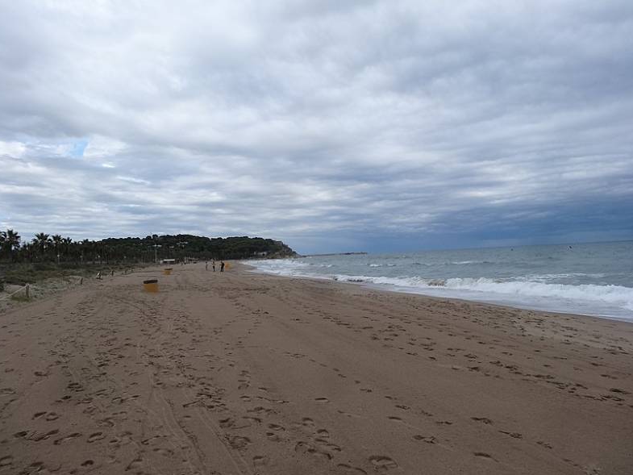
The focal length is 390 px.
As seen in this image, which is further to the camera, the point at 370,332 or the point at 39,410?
the point at 370,332

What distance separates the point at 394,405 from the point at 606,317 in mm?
10314

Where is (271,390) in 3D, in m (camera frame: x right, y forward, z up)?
(-0.58, 5.03, -1.97)

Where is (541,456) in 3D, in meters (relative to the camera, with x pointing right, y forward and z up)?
(1.97, 3.44, -1.92)

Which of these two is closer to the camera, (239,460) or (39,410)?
(239,460)

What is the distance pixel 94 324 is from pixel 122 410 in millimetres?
6771

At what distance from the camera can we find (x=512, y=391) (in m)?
5.08

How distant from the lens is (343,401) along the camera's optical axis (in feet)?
15.3

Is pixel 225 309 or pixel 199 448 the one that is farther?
pixel 225 309

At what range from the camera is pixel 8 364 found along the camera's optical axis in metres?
6.54

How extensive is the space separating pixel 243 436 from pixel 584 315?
39.3 feet

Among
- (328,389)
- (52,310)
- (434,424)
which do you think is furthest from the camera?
(52,310)

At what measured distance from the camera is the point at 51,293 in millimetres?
21217

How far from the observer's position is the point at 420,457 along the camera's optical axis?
339 centimetres

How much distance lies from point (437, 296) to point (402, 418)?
14.8m

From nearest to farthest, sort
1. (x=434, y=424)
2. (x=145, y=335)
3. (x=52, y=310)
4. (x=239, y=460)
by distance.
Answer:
(x=239, y=460) < (x=434, y=424) < (x=145, y=335) < (x=52, y=310)

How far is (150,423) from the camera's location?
404cm

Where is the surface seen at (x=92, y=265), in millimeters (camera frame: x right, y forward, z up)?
(-37656, 65689, -4808)

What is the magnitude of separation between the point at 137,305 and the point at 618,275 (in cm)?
2704

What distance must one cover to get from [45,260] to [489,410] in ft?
250

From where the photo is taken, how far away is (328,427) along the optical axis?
3969 millimetres

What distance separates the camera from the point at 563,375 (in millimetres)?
5834

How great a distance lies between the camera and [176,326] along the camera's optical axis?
9745 millimetres
